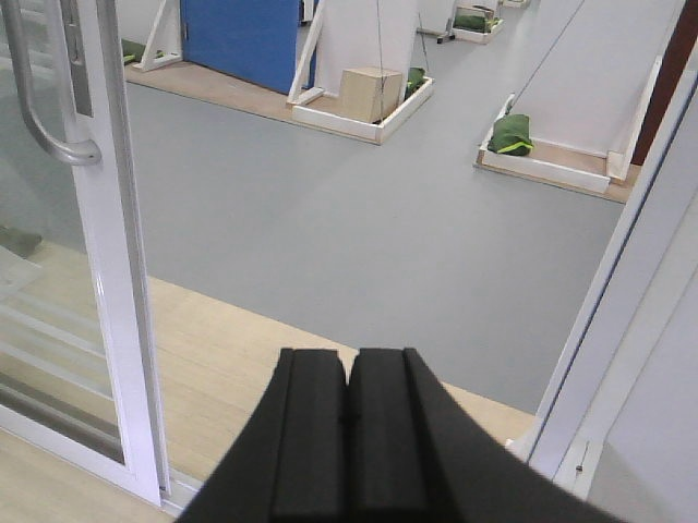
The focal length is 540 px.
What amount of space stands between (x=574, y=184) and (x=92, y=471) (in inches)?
93.59

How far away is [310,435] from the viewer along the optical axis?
0.09 m

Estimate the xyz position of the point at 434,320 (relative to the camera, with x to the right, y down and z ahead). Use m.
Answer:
(0.272, 0.248, 1.706)

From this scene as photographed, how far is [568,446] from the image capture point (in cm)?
63.8

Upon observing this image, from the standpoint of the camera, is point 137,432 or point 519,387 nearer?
point 137,432

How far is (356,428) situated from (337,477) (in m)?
0.01

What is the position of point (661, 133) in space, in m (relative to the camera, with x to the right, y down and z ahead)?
(0.273, -0.095, 0.478)

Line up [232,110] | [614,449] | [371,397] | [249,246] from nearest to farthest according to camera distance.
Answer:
[371,397], [614,449], [249,246], [232,110]

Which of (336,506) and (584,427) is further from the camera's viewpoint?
(584,427)

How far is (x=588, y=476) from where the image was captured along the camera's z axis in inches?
24.68

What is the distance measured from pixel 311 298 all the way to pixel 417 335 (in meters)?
0.35

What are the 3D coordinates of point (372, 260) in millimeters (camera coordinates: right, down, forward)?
(87, 67, 1951)

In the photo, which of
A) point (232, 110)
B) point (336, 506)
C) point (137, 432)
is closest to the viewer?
point (336, 506)

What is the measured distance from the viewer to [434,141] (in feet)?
9.86

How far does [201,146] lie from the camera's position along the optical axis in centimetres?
264.2

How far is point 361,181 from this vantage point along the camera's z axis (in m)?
2.50

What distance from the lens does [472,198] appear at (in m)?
2.47

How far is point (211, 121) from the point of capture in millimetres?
2920

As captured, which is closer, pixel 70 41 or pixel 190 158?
pixel 70 41

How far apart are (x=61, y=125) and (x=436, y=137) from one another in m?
2.54

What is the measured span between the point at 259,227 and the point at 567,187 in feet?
5.05

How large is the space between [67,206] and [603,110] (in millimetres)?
2864

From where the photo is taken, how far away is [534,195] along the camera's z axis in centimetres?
255.0
